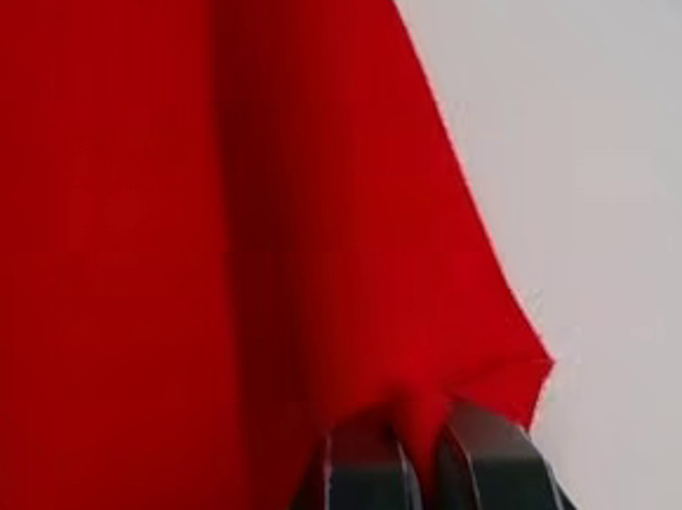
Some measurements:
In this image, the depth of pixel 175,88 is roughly 0.156 metres.
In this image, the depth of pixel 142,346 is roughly 0.119 metres.
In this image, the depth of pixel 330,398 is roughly 0.104 metres.
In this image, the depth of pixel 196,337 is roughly 0.122 metres.
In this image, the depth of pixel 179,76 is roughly 0.158 metres.
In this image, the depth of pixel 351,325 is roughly 0.112 metres.
